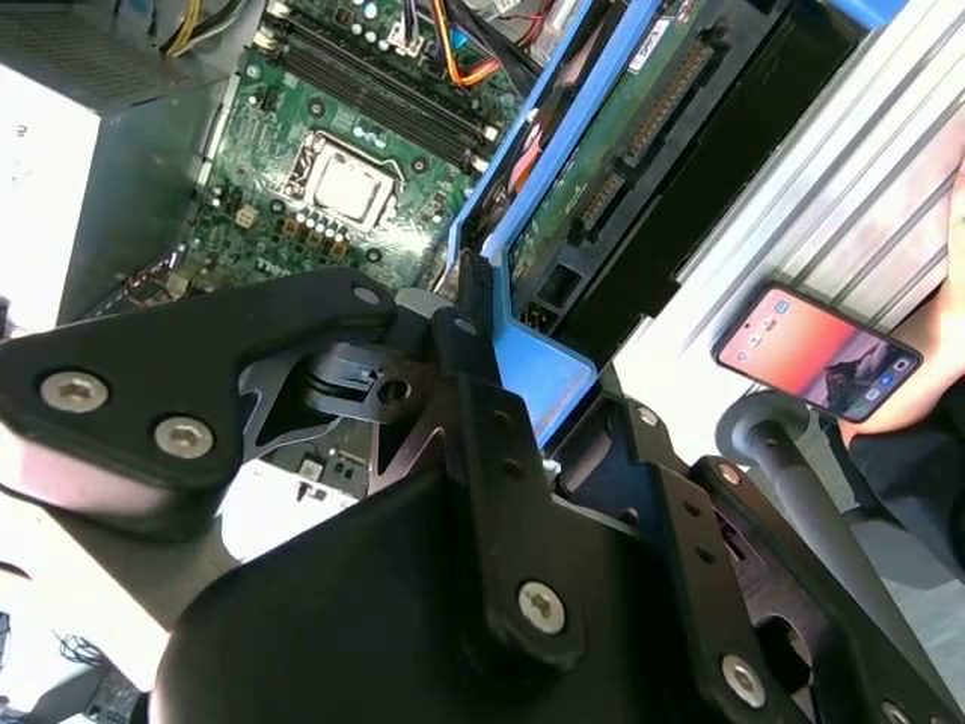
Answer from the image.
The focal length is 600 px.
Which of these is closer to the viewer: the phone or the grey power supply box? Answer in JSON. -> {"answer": "grey power supply box"}
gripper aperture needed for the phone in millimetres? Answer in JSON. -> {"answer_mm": 79}
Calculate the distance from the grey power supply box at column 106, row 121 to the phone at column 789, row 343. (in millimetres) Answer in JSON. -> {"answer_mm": 474}
